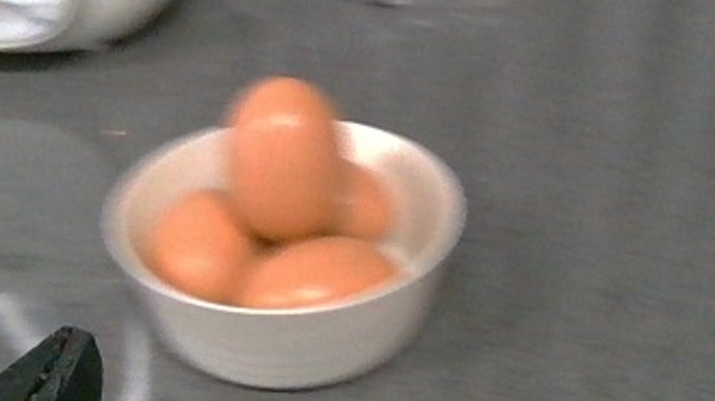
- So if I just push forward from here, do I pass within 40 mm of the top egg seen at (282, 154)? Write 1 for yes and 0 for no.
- 0
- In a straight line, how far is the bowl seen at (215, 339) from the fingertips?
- It measures 184 mm.
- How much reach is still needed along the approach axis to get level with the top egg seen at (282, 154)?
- It's 173 mm.
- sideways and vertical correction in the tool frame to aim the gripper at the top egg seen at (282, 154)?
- It's 36 mm to the left and 73 mm down in the gripper's frame.
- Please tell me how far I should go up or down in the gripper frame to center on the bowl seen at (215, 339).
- In gripper coordinates, the vertical correction needed to align with the bowl seen at (215, 339) is 116 mm down.
